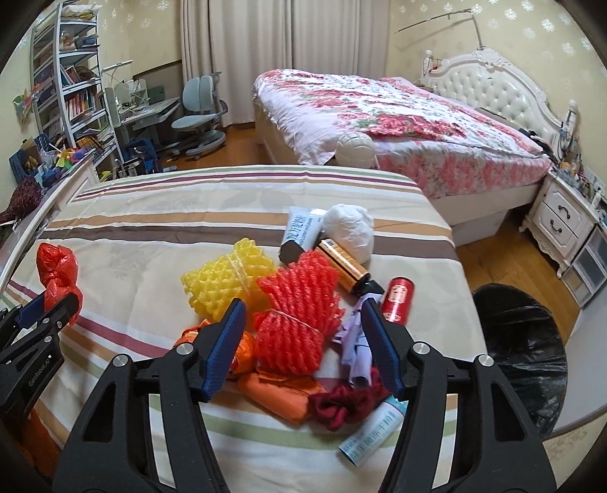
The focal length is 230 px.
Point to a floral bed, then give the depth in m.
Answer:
(379, 121), 0.580 m

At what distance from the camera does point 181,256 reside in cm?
22.8

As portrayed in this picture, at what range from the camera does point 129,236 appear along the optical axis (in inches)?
10.00

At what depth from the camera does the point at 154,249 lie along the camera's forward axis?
0.24 m

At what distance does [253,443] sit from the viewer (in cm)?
10.8

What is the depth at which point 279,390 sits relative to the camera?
124mm

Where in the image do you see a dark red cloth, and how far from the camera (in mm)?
[342, 406], 112 mm

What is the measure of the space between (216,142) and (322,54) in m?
1.64

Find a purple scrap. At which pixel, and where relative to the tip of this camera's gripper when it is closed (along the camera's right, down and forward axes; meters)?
[355,345], offset (0.030, 0.026, 0.004)

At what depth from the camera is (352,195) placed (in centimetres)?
31.0

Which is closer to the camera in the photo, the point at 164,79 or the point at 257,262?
the point at 257,262

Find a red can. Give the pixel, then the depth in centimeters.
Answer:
(397, 300), 16.7 centimeters

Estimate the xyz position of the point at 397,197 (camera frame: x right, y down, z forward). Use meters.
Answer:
(0.132, -0.067, 0.311)

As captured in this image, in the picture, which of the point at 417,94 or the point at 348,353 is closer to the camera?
the point at 348,353

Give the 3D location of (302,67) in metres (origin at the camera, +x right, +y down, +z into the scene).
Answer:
(-0.021, -2.059, 2.147)

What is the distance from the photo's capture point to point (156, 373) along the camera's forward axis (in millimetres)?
61

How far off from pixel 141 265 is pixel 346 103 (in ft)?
2.65

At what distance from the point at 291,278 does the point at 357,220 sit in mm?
92

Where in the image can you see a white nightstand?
[562,220]

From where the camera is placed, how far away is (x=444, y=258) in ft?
0.74

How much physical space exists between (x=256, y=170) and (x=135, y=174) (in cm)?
148.9

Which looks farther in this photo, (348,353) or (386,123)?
(386,123)

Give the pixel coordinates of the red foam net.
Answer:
[300, 303]
